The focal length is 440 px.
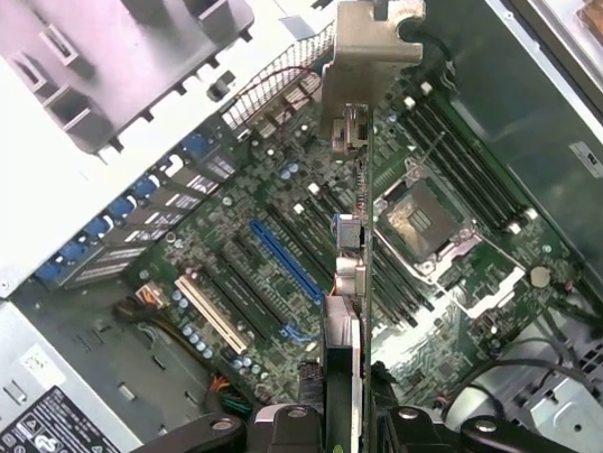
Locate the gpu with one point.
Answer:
(344, 352)

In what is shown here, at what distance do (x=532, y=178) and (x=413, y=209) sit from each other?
0.105 m

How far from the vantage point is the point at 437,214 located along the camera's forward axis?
15.75 inches

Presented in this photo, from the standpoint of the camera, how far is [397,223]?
1.314 feet

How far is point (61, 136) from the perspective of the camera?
42.7cm

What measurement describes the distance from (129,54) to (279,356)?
1.026ft

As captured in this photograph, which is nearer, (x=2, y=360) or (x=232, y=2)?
(x=2, y=360)

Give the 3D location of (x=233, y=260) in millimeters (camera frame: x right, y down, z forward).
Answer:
(-61, 31, 404)

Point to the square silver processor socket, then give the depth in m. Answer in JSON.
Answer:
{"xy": [419, 219], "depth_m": 0.400}

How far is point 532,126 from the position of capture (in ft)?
1.034

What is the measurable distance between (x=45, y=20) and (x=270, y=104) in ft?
0.756

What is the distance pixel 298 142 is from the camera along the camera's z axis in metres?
0.402

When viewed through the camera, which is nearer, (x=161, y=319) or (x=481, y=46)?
(x=481, y=46)

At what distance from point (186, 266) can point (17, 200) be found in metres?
0.176

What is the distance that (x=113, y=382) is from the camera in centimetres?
28.1

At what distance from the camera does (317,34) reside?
0.270 meters

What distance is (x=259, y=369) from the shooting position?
0.400 meters

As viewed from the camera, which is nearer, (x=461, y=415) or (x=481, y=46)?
(x=481, y=46)

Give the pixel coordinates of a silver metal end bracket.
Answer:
(368, 47)

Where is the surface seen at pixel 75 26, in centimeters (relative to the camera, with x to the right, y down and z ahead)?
(-20.8, -18.5, 42.2)
